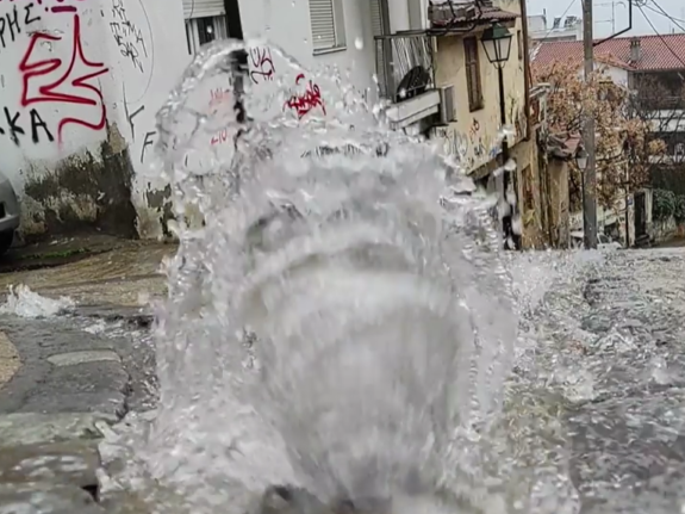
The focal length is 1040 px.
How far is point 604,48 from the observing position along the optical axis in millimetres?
51273

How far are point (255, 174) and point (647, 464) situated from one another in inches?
100

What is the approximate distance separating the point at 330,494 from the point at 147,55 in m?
6.68

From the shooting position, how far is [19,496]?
10.0ft

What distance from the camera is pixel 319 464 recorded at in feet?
10.3

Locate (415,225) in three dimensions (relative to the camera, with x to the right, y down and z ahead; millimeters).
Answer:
(298, -127, 4250)

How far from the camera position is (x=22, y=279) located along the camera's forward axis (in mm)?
7784

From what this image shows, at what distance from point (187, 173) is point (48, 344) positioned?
4129 millimetres

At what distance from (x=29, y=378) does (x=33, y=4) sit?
217 inches

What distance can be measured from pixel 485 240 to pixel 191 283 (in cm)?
165

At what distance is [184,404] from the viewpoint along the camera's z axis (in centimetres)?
397

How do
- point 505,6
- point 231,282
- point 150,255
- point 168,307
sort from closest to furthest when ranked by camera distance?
point 231,282 < point 168,307 < point 150,255 < point 505,6

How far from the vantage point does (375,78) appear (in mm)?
13800

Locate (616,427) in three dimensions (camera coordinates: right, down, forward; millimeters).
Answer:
(905, 563, 3386)

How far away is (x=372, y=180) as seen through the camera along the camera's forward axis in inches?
167

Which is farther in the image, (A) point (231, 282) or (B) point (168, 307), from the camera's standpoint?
(B) point (168, 307)

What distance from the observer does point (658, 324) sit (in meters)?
4.74

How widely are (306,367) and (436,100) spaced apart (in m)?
12.4

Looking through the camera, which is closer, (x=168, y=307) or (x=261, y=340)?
(x=261, y=340)

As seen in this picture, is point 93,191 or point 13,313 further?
point 93,191

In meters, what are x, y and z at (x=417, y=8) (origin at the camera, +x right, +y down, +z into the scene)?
(1.07, -3.51, 14.74)

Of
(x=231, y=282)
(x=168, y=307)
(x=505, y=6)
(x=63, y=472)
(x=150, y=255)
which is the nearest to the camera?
(x=63, y=472)

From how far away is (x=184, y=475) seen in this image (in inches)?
130
